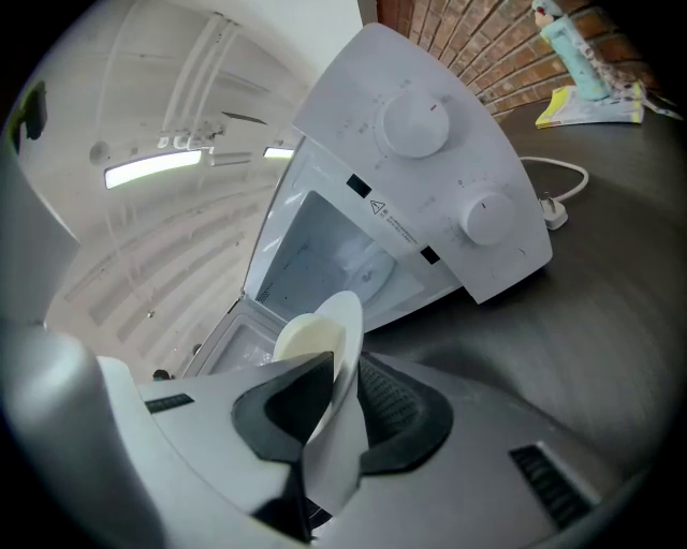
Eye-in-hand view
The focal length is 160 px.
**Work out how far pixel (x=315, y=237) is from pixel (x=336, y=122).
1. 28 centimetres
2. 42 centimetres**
2

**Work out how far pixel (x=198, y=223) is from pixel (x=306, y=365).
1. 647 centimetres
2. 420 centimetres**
2

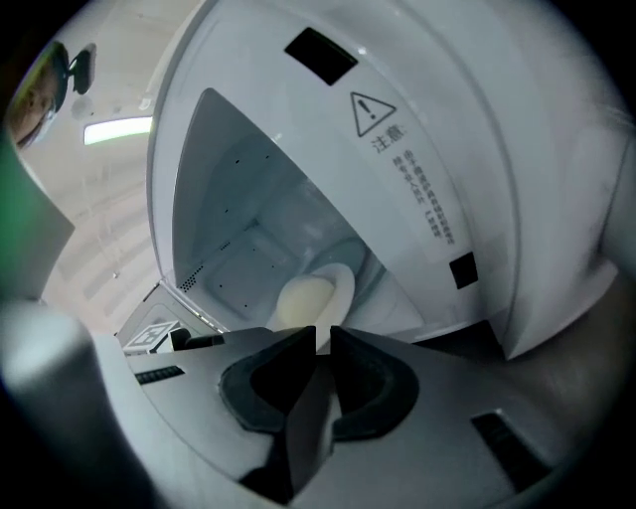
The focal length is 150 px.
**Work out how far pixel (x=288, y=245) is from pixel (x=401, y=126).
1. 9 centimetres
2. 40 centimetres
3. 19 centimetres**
2

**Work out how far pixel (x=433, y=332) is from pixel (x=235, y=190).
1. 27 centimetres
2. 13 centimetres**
1

